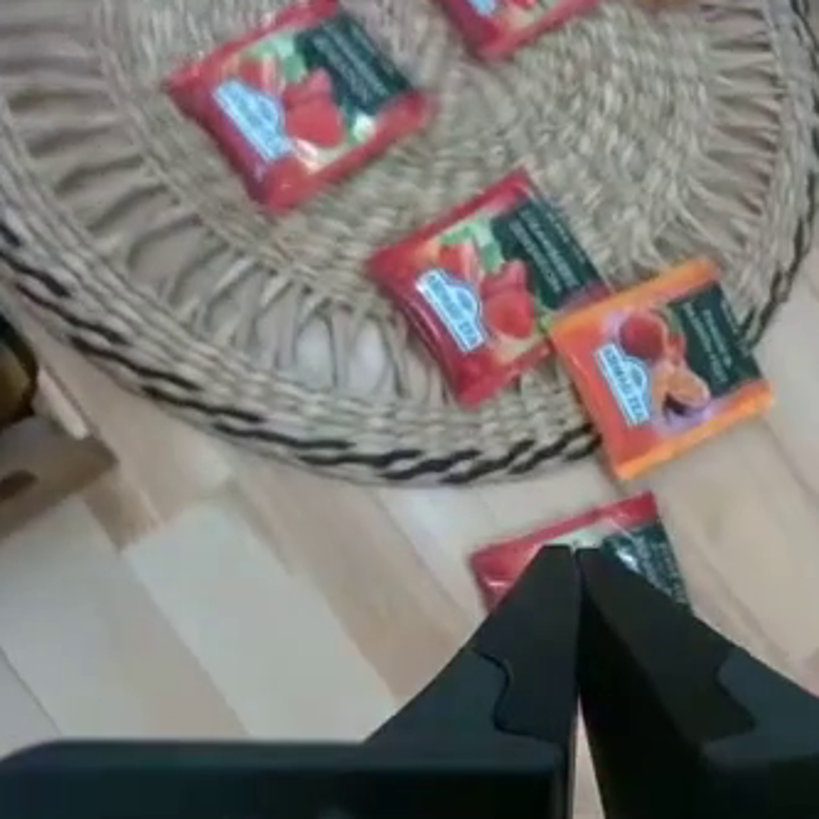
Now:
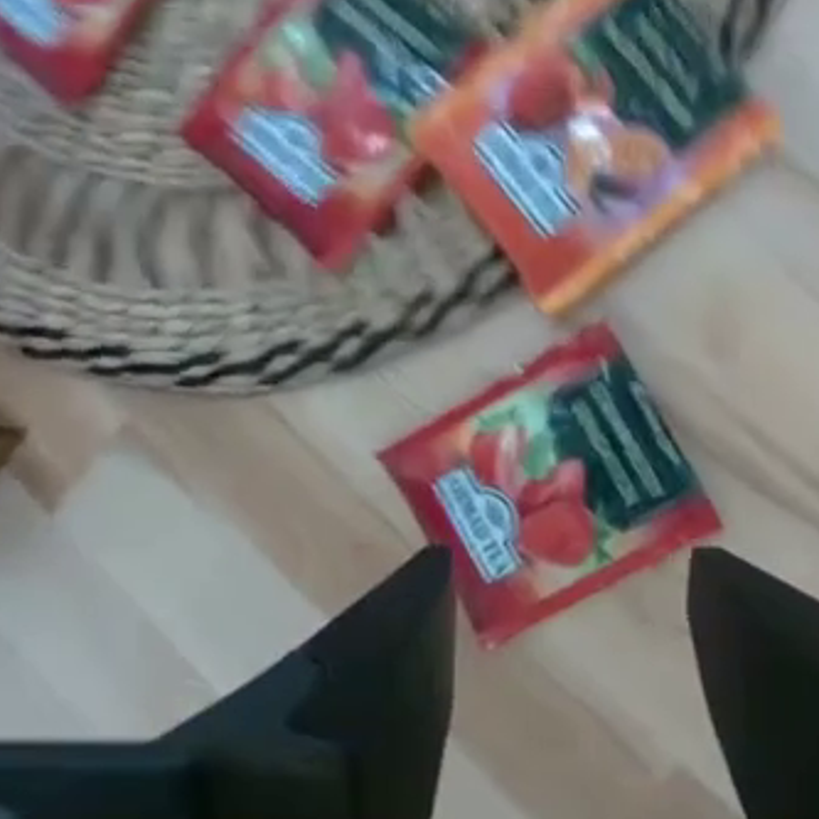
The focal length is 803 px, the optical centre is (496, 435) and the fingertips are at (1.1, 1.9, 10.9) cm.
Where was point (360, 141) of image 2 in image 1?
[512, 320]
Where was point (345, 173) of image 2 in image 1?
[495, 339]
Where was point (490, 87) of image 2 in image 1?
[608, 316]
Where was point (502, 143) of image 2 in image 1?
[613, 355]
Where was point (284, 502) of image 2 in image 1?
[372, 581]
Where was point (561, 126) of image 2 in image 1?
[652, 357]
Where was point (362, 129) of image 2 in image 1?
[515, 312]
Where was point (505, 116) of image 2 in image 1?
[617, 338]
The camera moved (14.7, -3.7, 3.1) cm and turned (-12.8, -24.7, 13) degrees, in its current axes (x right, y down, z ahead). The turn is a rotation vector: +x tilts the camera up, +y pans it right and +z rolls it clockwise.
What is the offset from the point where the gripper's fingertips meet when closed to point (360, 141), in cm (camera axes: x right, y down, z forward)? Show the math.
Same point in image 1: (512, 320)
Lens distortion: small
Corrected for the turn = (512, 320) rotated by (12.8, 24.7, -13) degrees = (841, 58)
Shift in x = 841 - 360 = 481 px
Pixels from centre = 841 - 496 = 345 px
Depth = (focal length · move right - pixels from centre · move ahead) / shift = (803 · 14.7 - 345 · 3.1) / 481 = (11804.1 - 1069.5) / 481 = 10734.6 / 481 = 22.3 cm
Right of the camera = (x - centre x) · depth / focal length = (360 - 496) · 22.3 / 803 = -3.8 cm
Down from the camera = (y - centre y) · depth / focal length = (141 - 435) · 22.3 / 803 = -8.2 cm
Offset = (right, down, depth) - fingertips = (-3.8, -8.2, 22.3) - (1.1, 1.9, 10.9) = (-4.9, -10.1, 11.4) cm
If I closed now, would that point be between the fingertips? no
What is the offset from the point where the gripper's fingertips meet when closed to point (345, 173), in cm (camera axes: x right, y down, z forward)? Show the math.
Same point in image 1: (495, 339)
Lens distortion: small
Corrected for the turn = (495, 339) rotated by (12.8, 24.7, -13) degrees = (824, 88)
Shift in x = 824 - 345 = 479 px
Pixels from centre = 824 - 496 = 328 px
Depth = (focal length · move right - pixels from centre · move ahead) / shift = (803 · 14.7 - 328 · 3.1) / 479 = (11804.1 - 1016.8) / 479 = 10787.3 / 479 = 22.5 cm
Right of the camera = (x - centre x) · depth / focal length = (345 - 496) · 22.5 / 803 = -4.2 cm
Down from the camera = (y - centre y) · depth / focal length = (173 - 435) · 22.5 / 803 = -7.3 cm
Offset = (right, down, depth) - fingertips = (-4.2, -7.3, 22.5) - (1.1, 1.9, 10.9) = (-5.3, -9.2, 11.6) cm
If I closed now, would that point be between the fingertips? no
